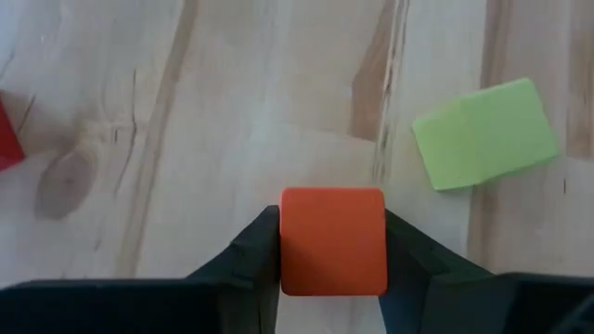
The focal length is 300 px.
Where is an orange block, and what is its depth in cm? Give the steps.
Pixel: (332, 243)
Endpoints: (333, 187), (333, 295)
Apparent size = 295 − 187 = 108 px
Actual size ≈ 3.0 cm
Distance = focal length × actual size / apparent size = 300 × 3.0 / 108 = 8.3 cm
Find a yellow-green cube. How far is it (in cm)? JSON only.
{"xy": [484, 133], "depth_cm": 9.9}
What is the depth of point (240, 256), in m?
0.068
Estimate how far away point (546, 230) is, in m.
0.126
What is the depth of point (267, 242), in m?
0.077
